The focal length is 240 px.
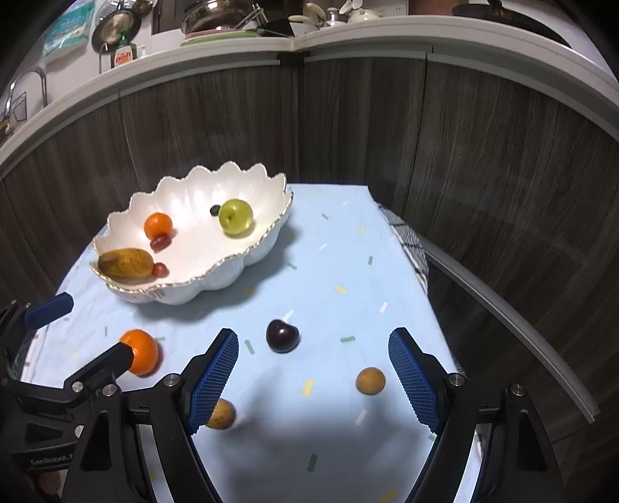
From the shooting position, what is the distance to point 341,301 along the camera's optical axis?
0.242 m

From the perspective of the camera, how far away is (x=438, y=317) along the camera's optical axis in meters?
0.429

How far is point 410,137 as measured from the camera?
32.8cm

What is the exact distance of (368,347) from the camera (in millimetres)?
201

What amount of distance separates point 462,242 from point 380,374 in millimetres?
278

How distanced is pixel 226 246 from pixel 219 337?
0.219 metres

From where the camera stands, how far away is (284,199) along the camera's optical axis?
0.945 feet

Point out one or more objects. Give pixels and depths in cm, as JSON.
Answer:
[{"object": "loose orange", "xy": [141, 351], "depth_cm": 16.5}, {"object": "dark cherry", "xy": [282, 336], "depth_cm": 19.2}, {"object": "table", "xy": [342, 242], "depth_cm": 31.2}, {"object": "white scalloped bowl", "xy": [248, 259], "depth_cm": 23.1}, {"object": "checked cloth", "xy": [406, 240], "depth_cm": 32.2}]

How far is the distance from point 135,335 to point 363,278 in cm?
24.5

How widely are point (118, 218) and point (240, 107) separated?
39.0 cm

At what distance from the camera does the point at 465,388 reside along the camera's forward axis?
0.063 metres

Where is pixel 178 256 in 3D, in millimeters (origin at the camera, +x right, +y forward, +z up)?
(-182, 289, 13)

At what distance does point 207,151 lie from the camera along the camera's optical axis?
19.55 inches

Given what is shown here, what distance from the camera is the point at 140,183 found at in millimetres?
436

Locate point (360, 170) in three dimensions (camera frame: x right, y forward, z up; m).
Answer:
(0.100, 0.465, 0.201)

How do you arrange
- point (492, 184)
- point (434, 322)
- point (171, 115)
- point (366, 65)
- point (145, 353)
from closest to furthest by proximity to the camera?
1. point (145, 353)
2. point (434, 322)
3. point (492, 184)
4. point (366, 65)
5. point (171, 115)

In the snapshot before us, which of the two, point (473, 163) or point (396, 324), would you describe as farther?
point (473, 163)

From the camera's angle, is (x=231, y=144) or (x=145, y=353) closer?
(x=145, y=353)
